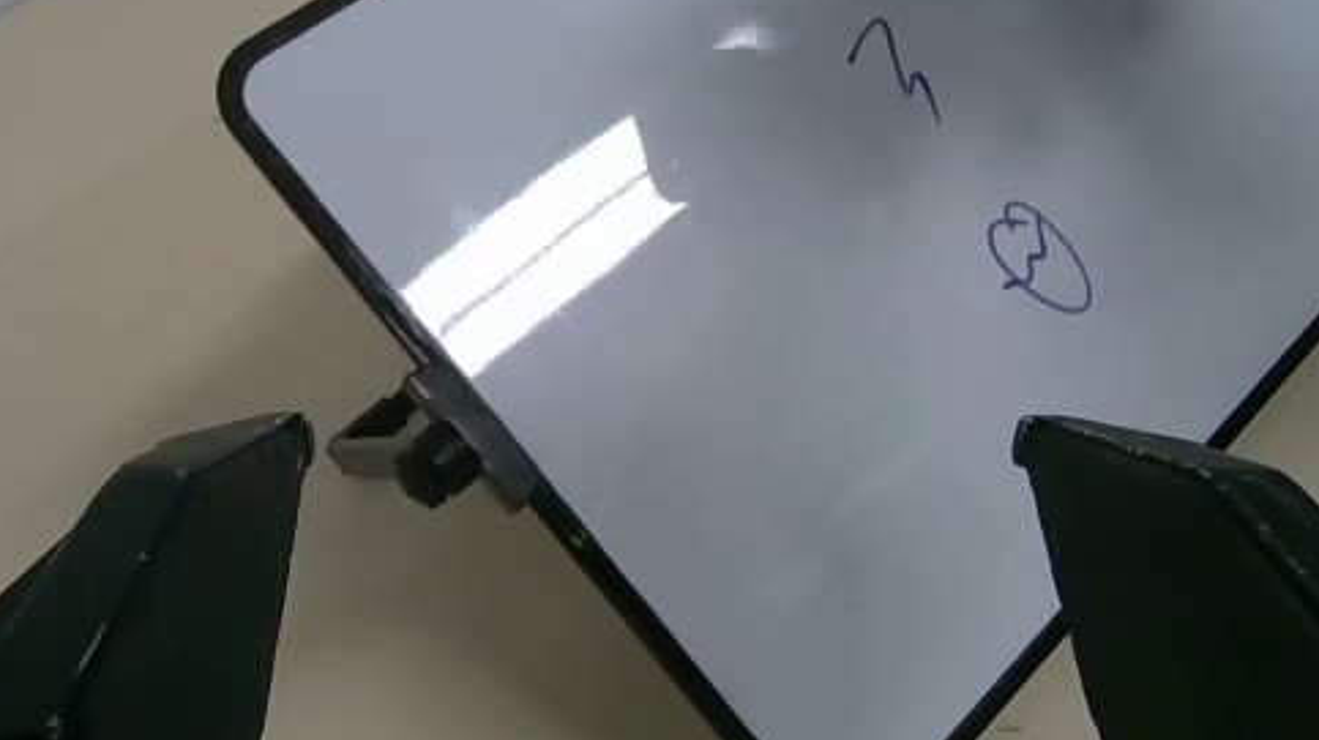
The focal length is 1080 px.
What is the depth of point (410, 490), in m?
0.197
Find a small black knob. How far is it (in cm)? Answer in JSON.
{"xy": [424, 460], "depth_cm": 19.6}
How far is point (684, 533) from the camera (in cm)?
21.0
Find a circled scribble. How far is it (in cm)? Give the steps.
Pixel: (1039, 260)
Endpoints: (991, 222), (1088, 306)
Span in pixels = sqrt((1088 - 991)^2 + (306 - 222)^2) = 128 px
Physical span ≈ 3.0 cm
Depth = focal length * physical span / span in pixels = 1080 * 3.0 / 128 = 25.3 cm
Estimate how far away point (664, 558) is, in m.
0.208
